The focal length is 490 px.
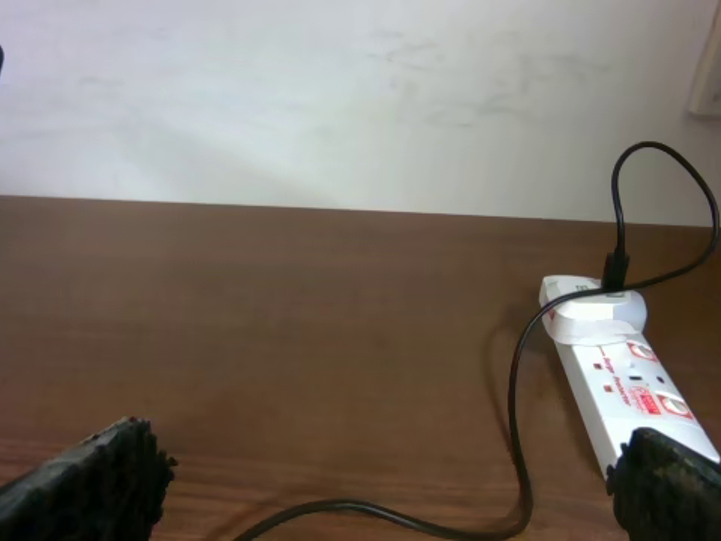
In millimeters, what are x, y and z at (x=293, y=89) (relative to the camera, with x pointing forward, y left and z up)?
(567, 76, 209)

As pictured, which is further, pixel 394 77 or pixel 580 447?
pixel 394 77

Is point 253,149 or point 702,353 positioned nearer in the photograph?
point 702,353

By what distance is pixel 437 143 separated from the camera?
58.3cm

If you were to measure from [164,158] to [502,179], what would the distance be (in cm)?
42.2

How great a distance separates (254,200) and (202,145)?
0.09 meters

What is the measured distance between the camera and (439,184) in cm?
60.8

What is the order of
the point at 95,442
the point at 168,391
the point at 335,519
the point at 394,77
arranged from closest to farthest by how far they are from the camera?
the point at 95,442
the point at 335,519
the point at 168,391
the point at 394,77

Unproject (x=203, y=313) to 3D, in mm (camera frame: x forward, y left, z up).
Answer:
(432, 135, -37)

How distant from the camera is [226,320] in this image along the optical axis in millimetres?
423

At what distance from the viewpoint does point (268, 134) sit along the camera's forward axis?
0.60m

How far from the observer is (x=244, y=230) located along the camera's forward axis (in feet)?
1.89

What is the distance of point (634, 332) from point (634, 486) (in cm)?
30.5

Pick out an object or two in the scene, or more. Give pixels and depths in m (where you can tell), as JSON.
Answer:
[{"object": "wall", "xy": [367, 90], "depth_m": 0.560}, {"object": "cable", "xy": [514, 406]}]

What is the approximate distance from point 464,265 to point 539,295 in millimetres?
87

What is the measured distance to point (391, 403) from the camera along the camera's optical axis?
0.34m

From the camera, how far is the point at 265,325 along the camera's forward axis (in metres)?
0.42

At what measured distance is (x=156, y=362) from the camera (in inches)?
14.76
